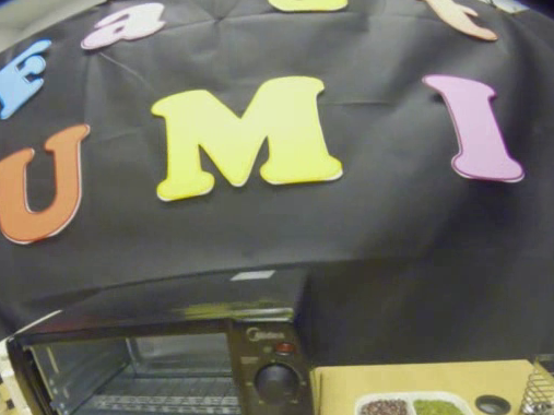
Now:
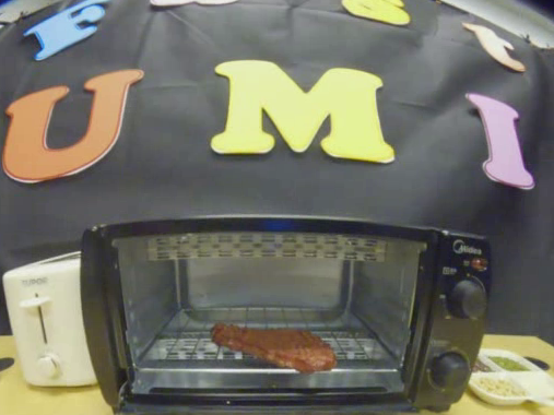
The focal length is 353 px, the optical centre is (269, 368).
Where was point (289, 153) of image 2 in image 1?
[230, 189]
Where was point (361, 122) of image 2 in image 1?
[302, 139]
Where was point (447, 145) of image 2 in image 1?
[405, 145]
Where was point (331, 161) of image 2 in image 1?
[275, 188]
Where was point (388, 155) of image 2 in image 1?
[335, 171]
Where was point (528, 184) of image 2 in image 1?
[515, 175]
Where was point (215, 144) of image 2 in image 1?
[161, 193]
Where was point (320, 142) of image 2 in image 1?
[259, 171]
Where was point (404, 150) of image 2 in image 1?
[355, 160]
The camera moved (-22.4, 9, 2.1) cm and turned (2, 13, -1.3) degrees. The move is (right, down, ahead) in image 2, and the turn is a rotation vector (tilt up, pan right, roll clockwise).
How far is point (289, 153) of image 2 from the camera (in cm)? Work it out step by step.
Same point in image 1: (230, 189)
Lens distortion: too large to triangulate
Estimated depth ≈ 52.3 cm
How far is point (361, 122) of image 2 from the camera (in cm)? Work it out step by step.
Same point in image 1: (302, 139)
Lens distortion: too large to triangulate
Estimated depth ≈ 49.8 cm
